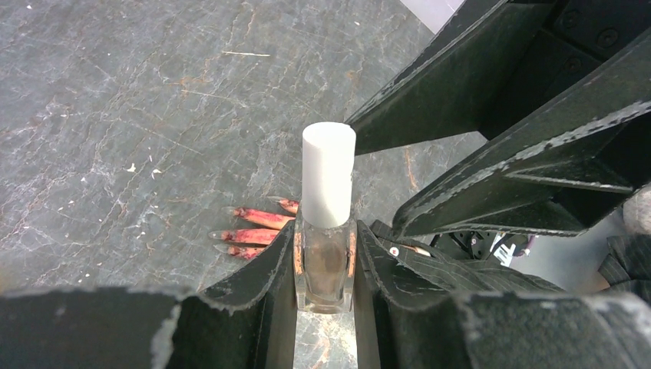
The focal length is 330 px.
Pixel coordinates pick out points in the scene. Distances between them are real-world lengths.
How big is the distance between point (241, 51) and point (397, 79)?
1.397 feet

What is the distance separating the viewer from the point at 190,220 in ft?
1.229

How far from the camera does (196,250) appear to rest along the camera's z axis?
0.366 meters

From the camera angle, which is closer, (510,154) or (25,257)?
(510,154)

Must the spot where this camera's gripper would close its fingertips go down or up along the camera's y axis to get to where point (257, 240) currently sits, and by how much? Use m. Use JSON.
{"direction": "down", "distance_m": 0.043}

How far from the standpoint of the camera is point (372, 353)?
79 millimetres

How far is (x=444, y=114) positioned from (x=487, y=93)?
2.3 cm

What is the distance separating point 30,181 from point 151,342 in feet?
1.355

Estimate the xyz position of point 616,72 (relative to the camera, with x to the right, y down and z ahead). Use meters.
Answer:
(0.075, -0.030, 0.087)

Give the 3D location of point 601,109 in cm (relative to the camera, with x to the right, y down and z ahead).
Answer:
(7.1, -2.0, 8.6)

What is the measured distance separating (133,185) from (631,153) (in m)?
0.408

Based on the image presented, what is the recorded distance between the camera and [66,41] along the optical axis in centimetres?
39.1

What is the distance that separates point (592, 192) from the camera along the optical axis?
121 millimetres

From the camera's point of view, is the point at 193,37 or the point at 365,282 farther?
the point at 193,37

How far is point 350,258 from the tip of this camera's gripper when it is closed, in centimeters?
3.8

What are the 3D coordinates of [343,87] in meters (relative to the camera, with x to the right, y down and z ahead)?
(0.020, -0.158, 0.535)

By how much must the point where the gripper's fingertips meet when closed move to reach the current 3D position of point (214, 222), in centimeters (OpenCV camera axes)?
(-13.3, 2.4, 23.5)

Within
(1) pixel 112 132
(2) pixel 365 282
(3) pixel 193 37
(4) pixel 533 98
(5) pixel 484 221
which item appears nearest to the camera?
(2) pixel 365 282

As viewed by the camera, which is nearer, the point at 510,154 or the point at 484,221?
the point at 510,154

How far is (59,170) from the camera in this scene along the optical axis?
1.122 feet

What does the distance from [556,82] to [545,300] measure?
0.127m

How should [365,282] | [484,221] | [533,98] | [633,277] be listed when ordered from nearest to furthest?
[365,282] → [484,221] → [533,98] → [633,277]

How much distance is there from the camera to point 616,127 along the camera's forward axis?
0.107 metres

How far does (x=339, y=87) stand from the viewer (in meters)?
0.532

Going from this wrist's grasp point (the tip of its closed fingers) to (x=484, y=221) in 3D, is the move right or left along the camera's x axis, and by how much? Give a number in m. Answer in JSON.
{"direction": "right", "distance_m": 0.056}

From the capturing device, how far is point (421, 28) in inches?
26.50

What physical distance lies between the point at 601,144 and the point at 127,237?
1.280 ft
